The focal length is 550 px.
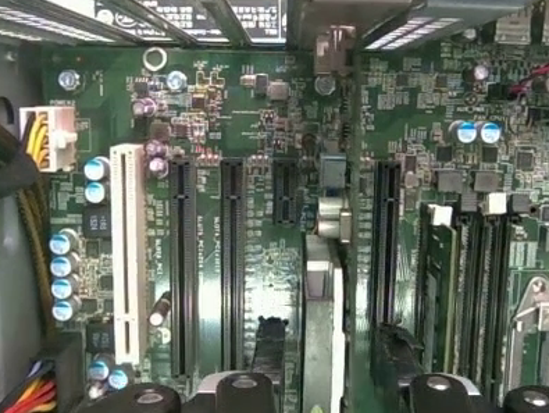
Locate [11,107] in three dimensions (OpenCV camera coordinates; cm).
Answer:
(-9.8, -3.7, 20.7)

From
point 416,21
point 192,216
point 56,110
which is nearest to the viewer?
point 416,21

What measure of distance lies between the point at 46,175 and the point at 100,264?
41 mm

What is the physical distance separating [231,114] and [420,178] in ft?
0.26

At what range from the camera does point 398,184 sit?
0.22 metres

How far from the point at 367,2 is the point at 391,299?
14.5cm

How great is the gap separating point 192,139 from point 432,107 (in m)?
0.10

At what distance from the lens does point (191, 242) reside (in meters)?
0.23

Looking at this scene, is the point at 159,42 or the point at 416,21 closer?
the point at 416,21

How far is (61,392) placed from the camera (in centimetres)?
21.7

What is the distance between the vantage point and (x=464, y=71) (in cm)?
21.0

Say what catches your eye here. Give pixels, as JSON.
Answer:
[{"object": "thin dark upright graphics card", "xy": [321, 363]}]

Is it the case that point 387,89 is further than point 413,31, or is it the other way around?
point 387,89

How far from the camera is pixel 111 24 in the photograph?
160 millimetres

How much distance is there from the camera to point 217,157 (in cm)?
22.0

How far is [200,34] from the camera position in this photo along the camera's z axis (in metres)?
0.19

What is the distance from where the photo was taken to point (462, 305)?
0.751 feet

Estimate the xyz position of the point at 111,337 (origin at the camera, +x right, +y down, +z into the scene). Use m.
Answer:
(-0.066, 0.053, 0.231)
